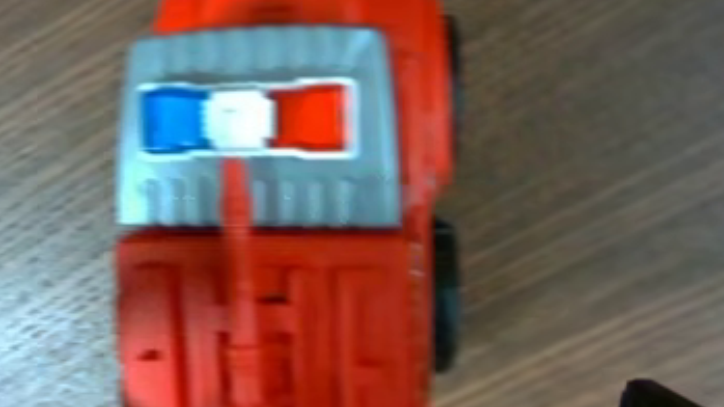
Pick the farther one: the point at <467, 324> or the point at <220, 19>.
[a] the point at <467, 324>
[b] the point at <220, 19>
a
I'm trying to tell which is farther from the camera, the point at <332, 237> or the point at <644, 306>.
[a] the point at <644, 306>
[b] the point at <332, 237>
a
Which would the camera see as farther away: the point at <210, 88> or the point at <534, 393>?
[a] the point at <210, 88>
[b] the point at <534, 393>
b
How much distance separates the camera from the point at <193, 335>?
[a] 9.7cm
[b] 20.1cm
a
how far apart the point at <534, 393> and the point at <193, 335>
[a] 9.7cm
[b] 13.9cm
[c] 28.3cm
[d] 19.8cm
a
